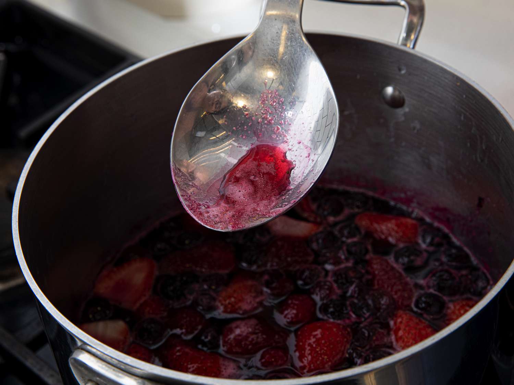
1. Length of the straight line joining the sliced strawberry at (x=196, y=360) and the dark red berry compote at (x=285, y=287), in inches?
~2.5 inches
2. Give me the range from the camera to the sliced strawberry at (x=196, y=360). I need it in inches.
~16.0 inches
3. So how far away from us is the dark red berry compote at (x=285, y=287) in this picture, in inches?
~17.4 inches
4. Depth of the surface at (x=139, y=99) from the viewer, in inches?
~17.5 inches
5. distance camera the surface at (x=275, y=182)
I need it in inches.
~15.7 inches
